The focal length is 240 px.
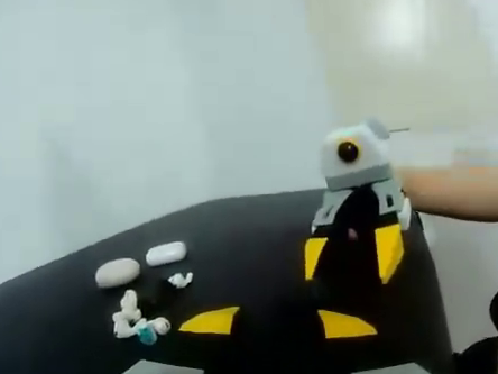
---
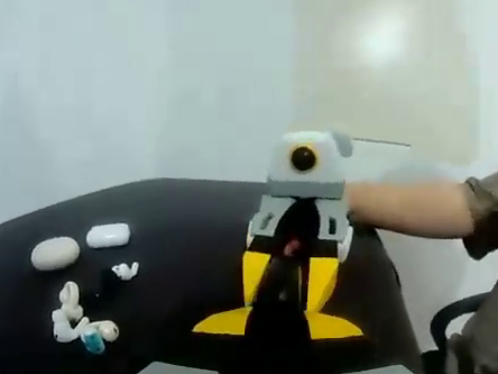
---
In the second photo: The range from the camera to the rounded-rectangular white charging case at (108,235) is 9.8 inches.
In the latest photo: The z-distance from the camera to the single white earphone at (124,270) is 7.2 inches.
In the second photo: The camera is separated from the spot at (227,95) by 29.6 inches.
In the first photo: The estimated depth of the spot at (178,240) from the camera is 16.5 inches.
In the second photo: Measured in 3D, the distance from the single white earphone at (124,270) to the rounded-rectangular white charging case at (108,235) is 3.6 inches.
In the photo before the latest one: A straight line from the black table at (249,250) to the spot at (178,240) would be 7.0 inches long.
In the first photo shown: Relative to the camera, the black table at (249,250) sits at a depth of 11.9 inches.
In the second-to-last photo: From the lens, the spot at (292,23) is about 26.8 inches away.
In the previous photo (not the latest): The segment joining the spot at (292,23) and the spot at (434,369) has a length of 35.8 inches.
